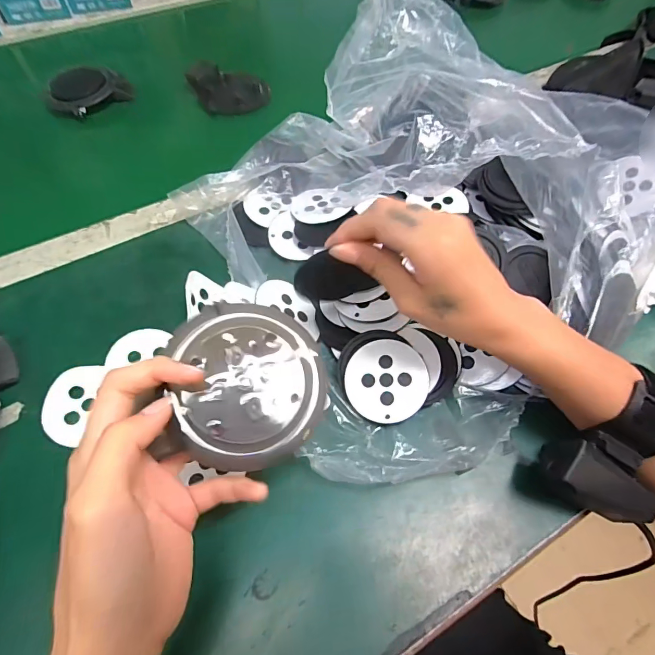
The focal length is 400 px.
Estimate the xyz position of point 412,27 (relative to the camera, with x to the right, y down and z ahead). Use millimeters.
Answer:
(74, -256, 349)

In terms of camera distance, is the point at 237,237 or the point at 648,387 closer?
the point at 648,387

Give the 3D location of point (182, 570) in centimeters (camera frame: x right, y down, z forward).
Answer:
(-7.1, 12.0, 19.9)

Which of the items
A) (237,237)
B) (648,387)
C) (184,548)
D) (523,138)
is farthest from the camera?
(237,237)

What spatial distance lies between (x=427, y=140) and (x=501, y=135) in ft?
0.181

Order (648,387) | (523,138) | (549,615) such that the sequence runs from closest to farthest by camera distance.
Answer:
(648,387) → (523,138) → (549,615)

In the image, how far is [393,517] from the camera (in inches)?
11.10

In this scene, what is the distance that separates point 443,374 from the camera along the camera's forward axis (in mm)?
304

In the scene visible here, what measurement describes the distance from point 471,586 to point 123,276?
37.8 centimetres

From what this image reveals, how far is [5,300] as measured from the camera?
363 millimetres

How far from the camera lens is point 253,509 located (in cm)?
27.3

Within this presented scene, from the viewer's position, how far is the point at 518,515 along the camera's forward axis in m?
0.272

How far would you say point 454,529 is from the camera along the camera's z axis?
10.69 inches

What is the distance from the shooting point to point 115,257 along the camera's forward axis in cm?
39.0

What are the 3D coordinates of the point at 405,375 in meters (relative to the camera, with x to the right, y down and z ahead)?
(0.059, 0.036, 0.302)

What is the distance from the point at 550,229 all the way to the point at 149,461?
0.362 m

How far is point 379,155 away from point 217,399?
0.254m

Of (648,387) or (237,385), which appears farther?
(648,387)

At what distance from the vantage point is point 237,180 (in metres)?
0.388

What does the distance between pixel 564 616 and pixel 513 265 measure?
3.241ft

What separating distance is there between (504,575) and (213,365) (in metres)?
0.228

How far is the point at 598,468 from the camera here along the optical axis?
25.1cm
